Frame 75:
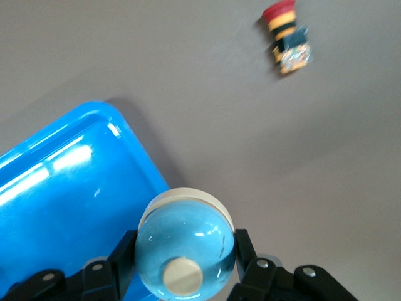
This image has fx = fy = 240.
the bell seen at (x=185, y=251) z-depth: 12 cm
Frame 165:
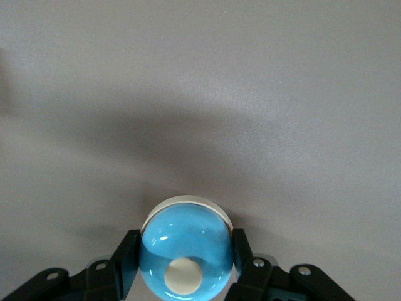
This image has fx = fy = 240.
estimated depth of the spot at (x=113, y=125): 16 cm
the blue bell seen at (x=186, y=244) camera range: 13 cm
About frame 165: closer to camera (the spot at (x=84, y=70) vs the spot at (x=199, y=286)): the spot at (x=199, y=286)
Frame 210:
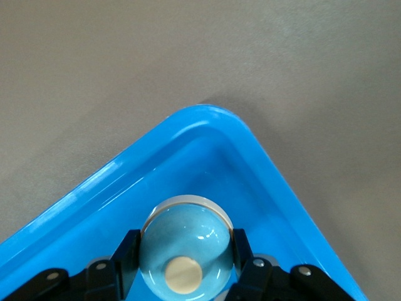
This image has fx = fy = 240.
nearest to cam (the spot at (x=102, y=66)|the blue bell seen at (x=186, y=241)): the blue bell seen at (x=186, y=241)
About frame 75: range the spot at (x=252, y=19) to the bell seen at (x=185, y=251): 29 cm
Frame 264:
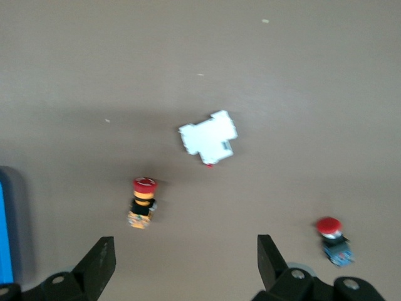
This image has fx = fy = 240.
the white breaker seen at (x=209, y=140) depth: 36 cm
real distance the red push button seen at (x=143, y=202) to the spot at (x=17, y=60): 30 cm
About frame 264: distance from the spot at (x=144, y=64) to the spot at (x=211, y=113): 13 cm
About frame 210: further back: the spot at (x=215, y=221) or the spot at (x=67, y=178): the spot at (x=67, y=178)
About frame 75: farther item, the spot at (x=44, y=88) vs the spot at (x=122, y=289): the spot at (x=44, y=88)
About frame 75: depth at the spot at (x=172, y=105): 31 cm
